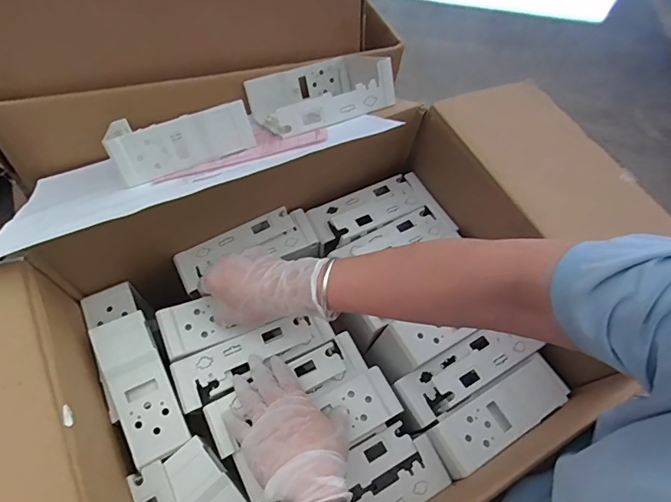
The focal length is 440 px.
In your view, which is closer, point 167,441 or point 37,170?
point 167,441

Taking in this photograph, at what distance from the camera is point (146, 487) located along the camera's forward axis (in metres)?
0.409

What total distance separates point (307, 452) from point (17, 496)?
0.669 feet

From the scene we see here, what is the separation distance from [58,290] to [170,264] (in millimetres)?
113

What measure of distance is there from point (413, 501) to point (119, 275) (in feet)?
1.269

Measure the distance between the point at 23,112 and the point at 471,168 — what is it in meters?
0.514

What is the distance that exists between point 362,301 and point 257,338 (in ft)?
0.482

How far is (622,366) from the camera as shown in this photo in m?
0.265

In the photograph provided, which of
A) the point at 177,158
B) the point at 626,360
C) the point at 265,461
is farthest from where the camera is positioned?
the point at 177,158

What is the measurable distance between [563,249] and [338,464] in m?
0.221

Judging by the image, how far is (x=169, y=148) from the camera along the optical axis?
1.518 ft

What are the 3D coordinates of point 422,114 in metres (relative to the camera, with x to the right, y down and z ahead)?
(0.103, -0.162, 0.524)

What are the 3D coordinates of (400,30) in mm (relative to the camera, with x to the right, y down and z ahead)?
(297, -1014, 2024)

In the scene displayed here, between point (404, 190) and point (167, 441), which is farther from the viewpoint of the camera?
point (404, 190)

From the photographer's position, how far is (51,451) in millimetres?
327

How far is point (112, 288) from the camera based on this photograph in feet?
1.618

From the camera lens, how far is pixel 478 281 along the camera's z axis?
1.074 ft

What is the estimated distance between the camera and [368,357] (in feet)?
1.694

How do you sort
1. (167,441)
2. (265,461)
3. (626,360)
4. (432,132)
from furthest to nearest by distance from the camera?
(432,132)
(167,441)
(265,461)
(626,360)

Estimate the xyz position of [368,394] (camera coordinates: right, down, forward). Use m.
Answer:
(0.034, 0.147, 0.451)

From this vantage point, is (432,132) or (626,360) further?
(432,132)

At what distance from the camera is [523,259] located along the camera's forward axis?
0.311 m

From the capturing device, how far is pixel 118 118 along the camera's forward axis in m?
0.549
